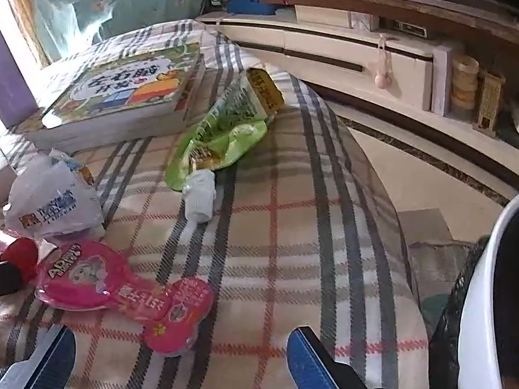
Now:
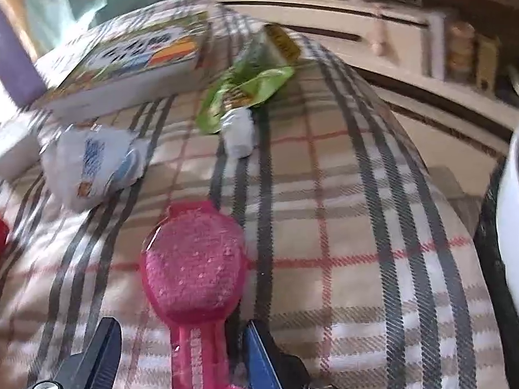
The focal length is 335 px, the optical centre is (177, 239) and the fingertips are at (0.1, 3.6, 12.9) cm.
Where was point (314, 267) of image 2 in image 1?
[252, 355]
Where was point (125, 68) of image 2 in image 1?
[106, 103]
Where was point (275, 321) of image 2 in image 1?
out of view
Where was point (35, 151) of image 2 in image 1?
[10, 185]
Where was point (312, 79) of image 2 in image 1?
[291, 132]
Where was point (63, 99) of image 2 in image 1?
[43, 131]
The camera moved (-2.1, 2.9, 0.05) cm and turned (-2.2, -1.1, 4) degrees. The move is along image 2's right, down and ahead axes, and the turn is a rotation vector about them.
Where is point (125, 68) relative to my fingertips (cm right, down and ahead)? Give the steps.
Match in image 1: (106, 103)
Lens distortion: too large to triangulate
Depth: about 28.6 cm
Right of the camera: about -5.0 cm
Down from the camera: about -16.3 cm
Offset = (right, down, depth) - fingertips = (-5.0, -16.3, 28.6) - (0.1, 3.6, 12.9) = (-5.1, -19.9, 15.7) cm
Between the fingers? no
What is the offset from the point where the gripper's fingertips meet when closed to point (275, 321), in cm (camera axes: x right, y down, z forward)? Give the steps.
Match in image 1: out of view, so can't triangulate
Depth: about 12.3 cm
Right of the camera: about 3.8 cm
Down from the camera: about 3.2 cm
Offset = (right, down, depth) - fingertips = (3.8, 3.2, 12.3) - (0.1, 3.6, 12.9) = (3.7, -0.4, -0.6) cm
Between the fingers? maybe
